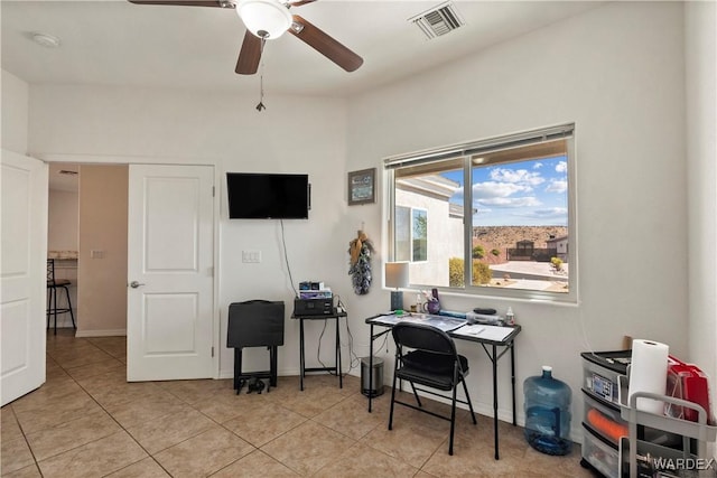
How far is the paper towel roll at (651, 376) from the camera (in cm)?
145.9
